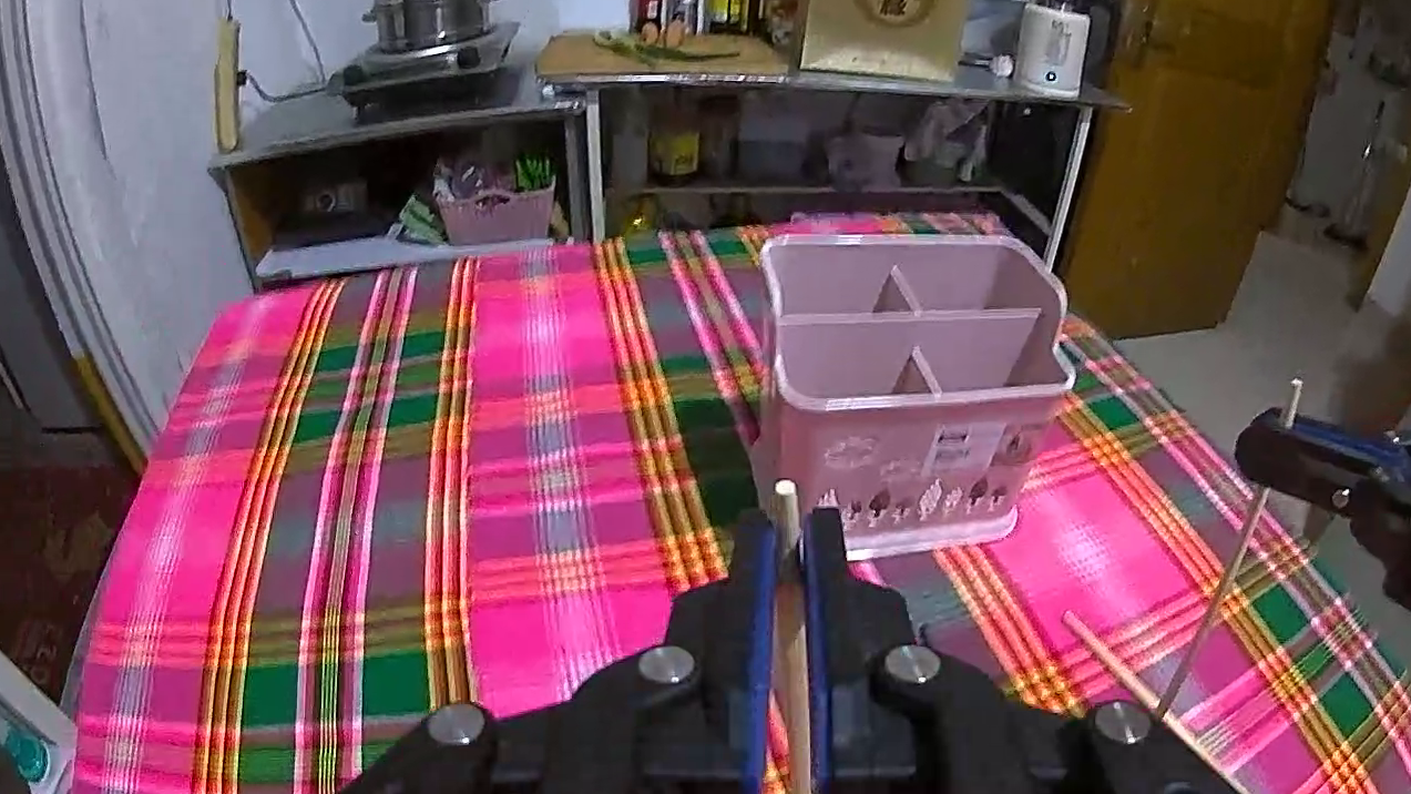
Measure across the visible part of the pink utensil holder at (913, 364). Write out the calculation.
Physical span ≈ 17.0 cm
Edges: (913, 236), (913, 550)
Apparent span = 550 − 236 = 314 px
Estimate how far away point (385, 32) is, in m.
1.002
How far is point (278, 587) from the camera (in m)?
0.284
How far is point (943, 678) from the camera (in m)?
0.074
